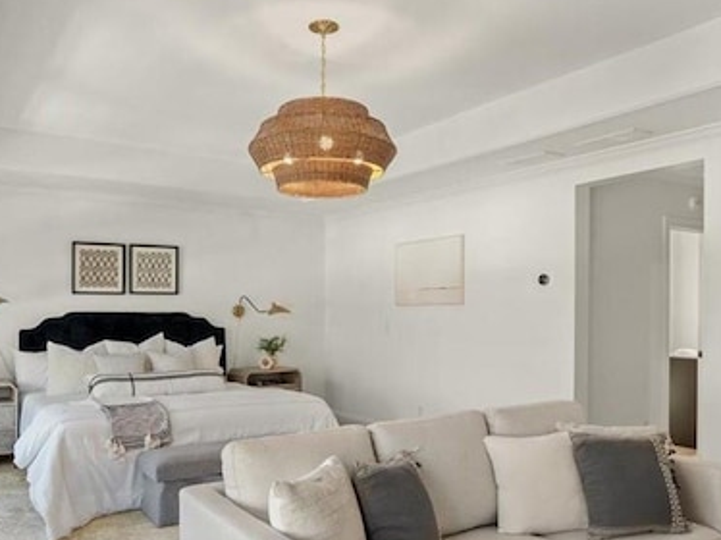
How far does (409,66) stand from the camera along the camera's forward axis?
384 centimetres

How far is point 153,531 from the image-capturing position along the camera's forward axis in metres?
3.59

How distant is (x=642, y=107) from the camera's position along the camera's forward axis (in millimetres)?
3663

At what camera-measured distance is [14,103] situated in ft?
14.0

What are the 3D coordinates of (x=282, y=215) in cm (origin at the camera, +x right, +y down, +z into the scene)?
(-88, -58, 717)

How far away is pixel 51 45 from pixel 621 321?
14.6 ft

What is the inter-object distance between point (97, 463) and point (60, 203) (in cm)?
302

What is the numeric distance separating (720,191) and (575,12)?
159 centimetres

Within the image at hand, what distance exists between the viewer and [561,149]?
4541 mm

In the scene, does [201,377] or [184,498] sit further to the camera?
[201,377]

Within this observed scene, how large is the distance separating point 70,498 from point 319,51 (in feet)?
9.57

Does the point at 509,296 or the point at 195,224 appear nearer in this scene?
the point at 509,296

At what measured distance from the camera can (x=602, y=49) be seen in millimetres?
3653

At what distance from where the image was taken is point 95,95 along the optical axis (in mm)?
4181

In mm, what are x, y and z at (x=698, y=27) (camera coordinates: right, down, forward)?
(1621, -1148, 3422)

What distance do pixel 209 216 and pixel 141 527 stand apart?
372cm

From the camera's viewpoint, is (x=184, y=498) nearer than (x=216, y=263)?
Yes

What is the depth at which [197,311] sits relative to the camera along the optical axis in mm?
6562

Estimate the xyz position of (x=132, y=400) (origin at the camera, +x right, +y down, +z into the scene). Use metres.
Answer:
(-1.65, 0.94, 4.45)

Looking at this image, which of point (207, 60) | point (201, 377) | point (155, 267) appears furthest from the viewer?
point (155, 267)

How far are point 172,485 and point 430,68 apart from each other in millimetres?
2871

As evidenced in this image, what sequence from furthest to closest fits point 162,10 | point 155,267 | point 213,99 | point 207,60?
point 155,267 > point 213,99 > point 207,60 > point 162,10

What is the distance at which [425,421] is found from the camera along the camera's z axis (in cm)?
263
